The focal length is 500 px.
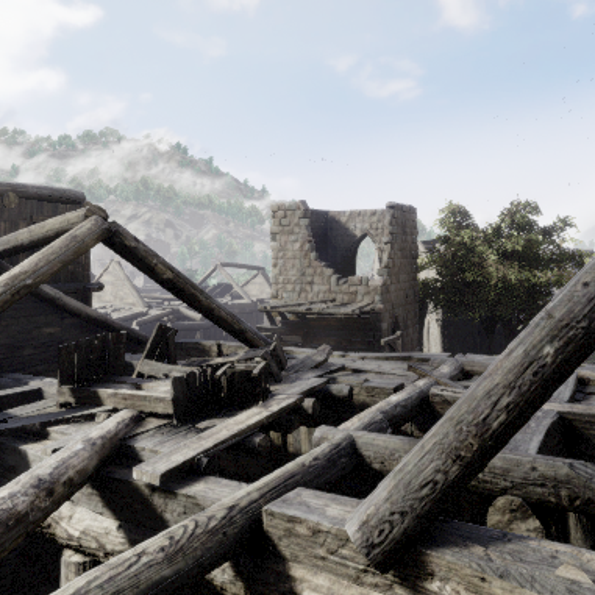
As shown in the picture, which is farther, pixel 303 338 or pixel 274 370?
pixel 303 338

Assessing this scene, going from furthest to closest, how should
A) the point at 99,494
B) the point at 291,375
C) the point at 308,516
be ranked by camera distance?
1. the point at 291,375
2. the point at 99,494
3. the point at 308,516

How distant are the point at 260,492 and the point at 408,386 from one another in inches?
152

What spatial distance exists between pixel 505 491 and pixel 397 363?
569 centimetres

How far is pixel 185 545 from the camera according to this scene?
420 centimetres

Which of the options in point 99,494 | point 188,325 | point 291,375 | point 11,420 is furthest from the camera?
point 188,325

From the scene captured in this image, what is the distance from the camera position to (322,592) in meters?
4.30

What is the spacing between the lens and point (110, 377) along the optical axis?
8383 millimetres

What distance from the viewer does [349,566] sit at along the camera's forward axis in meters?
4.19

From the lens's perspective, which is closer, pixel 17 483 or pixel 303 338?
pixel 17 483

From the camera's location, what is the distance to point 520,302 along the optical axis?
25597mm

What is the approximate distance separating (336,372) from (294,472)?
168 inches

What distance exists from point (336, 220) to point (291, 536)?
87.2ft

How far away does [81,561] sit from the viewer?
19.8 feet

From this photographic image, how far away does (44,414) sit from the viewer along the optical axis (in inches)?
294

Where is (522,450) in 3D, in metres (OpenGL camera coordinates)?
(2.35, -1.56, -5.25)

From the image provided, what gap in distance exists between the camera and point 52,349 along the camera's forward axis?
1329cm

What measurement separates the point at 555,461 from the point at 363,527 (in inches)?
86.3

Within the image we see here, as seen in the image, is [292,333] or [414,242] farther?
[414,242]

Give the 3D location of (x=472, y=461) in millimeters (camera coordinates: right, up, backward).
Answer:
(1272, -1149, -3683)

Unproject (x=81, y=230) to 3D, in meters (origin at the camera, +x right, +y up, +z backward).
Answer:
(-3.49, 1.17, -8.65)

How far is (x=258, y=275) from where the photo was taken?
47.8 metres

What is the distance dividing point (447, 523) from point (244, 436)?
109 inches
